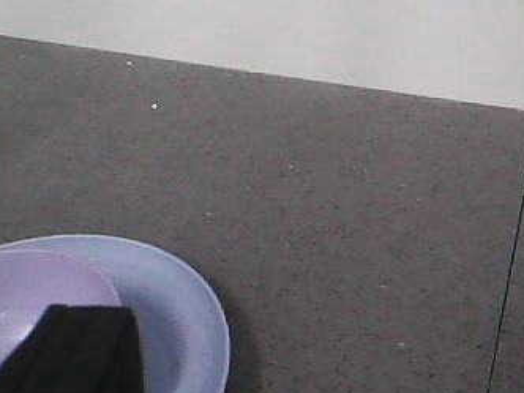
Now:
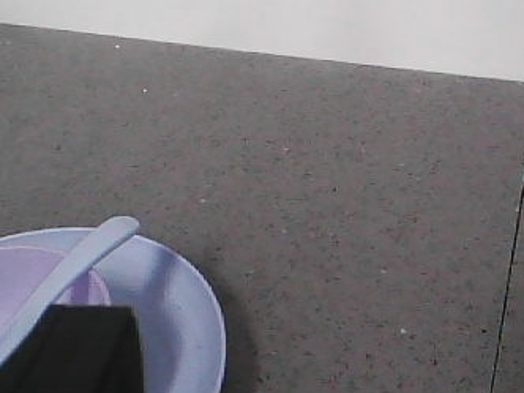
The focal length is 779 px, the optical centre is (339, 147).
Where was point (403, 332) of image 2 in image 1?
[401, 345]
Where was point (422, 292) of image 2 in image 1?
[420, 308]
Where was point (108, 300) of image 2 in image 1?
[112, 303]
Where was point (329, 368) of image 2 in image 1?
[328, 378]
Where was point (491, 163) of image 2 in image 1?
[490, 186]
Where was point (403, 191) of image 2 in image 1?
[404, 211]
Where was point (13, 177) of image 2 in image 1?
[24, 185]
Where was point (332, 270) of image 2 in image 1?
[333, 284]
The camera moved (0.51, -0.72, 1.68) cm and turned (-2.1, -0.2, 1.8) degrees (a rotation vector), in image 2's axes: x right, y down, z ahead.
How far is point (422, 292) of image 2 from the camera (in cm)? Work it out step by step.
In image 1: (420, 308)
Lens distortion: small
Corrected for the turn = (420, 308) rotated by (2.1, 0.2, -1.8) degrees = (427, 276)
Shift in y = 276 - 292 = -16 px
Pixels from centre = 276 - 147 = 129 px
Depth = (focal length * move down - pixels from centre * move ahead) / shift = (779 * (-0.72) - 129 * 1.68) / (-16) = (-560.88 - 216.72) / (-16) = -777.6 / (-16) = 48.6 cm
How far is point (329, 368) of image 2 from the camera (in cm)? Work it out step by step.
In image 1: (328, 378)
Lens distortion: small
Corrected for the turn = (328, 378) rotated by (2.1, 0.2, -1.8) degrees = (338, 347)
Shift in y = 347 - 368 = -21 px
Pixels from centre = 347 - 147 = 200 px
Depth = (focal length * move down - pixels from centre * move ahead) / shift = (779 * (-0.72) - 200 * 1.68) / (-21) = (-560.88 - 336) / (-21) = -896.88 / (-21) = 42.7 cm
